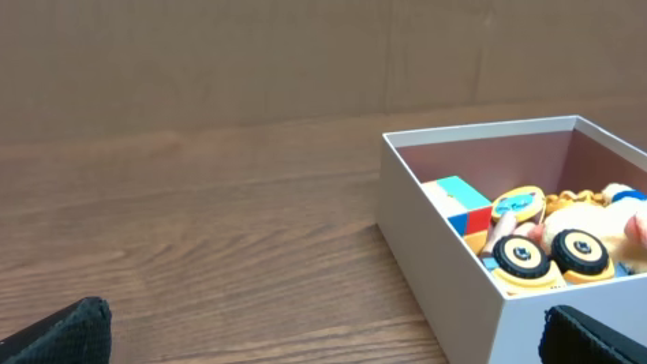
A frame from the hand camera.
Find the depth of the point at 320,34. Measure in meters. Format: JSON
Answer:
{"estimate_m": 0.573}
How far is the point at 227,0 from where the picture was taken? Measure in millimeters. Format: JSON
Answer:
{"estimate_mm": 529}
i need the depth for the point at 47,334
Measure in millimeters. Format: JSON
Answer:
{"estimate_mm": 76}
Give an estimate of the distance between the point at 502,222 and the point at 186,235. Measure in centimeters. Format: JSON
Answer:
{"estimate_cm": 27.7}
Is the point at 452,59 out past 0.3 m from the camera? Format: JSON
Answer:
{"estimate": true}
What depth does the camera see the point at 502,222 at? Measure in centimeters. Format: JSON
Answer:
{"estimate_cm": 37.3}
